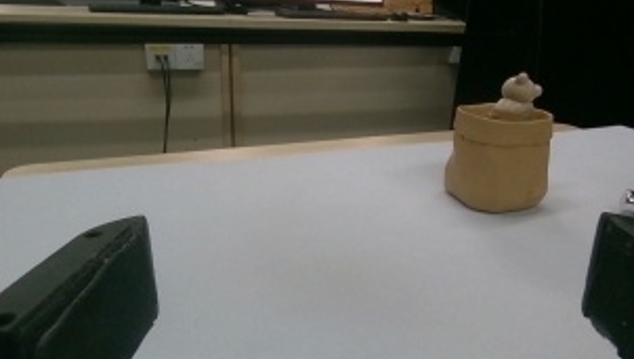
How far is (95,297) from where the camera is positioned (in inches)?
2.76

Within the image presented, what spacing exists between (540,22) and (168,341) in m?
1.487

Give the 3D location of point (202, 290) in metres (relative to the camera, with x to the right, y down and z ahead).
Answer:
(-0.066, 0.065, 0.262)

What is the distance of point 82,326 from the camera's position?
66mm

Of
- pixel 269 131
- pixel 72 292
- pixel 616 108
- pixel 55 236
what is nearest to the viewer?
pixel 72 292

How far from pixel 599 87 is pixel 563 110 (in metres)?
0.135

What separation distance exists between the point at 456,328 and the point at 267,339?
0.100m

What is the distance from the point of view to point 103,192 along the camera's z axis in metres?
0.381

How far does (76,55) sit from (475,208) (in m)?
1.310

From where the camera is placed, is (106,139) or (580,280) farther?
(106,139)

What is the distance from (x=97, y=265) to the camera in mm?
73

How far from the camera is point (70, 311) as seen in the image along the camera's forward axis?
0.064 meters

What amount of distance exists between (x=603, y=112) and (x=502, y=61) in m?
0.383

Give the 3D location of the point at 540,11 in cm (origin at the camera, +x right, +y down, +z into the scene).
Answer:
(67.3, -50.4, 138.1)

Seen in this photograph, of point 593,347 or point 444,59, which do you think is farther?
point 444,59

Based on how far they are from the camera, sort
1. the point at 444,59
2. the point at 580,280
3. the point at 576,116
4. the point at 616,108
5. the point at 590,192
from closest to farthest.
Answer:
the point at 580,280, the point at 590,192, the point at 616,108, the point at 576,116, the point at 444,59

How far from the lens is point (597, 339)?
0.768 feet

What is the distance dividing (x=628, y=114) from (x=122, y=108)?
1.396 m

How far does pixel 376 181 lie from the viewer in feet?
1.401

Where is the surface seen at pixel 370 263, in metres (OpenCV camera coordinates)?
(0.035, 0.055, 0.295)

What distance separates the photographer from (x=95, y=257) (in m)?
0.074

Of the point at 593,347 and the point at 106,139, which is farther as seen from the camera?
the point at 106,139

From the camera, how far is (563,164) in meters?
0.492
